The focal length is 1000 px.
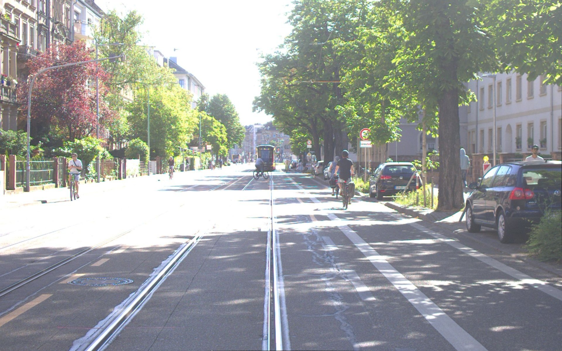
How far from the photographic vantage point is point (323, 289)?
11.5 meters

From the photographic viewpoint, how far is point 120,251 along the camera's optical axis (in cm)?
1587

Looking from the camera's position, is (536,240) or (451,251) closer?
(451,251)

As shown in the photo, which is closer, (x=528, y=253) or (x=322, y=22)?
(x=528, y=253)

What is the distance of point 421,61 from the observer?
26493mm

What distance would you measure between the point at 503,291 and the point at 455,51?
47.4 ft

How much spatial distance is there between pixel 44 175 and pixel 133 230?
27.8 meters

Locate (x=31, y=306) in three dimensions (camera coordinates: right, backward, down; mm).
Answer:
(-2478, -10040, 1335)

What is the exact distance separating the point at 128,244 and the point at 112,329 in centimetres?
827

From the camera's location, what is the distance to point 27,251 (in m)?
16.0

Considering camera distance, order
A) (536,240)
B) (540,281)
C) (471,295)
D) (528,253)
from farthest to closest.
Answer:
1. (536,240)
2. (528,253)
3. (540,281)
4. (471,295)

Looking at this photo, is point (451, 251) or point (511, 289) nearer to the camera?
point (511, 289)

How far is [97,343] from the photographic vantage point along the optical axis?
8.20 metres

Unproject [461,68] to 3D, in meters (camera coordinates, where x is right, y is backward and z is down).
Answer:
(4.79, -26.31, -2.71)

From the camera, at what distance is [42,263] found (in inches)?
560

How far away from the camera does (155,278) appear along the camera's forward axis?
40.9 ft

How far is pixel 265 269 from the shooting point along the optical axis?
13.4m

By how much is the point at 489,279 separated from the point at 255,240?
592 cm

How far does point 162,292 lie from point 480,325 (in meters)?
3.74

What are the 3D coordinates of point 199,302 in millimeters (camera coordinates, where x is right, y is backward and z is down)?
(-844, -10566, 1361)

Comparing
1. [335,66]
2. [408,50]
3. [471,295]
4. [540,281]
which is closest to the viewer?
[471,295]

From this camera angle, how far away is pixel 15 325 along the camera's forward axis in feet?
29.5

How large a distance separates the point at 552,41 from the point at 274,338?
8681mm
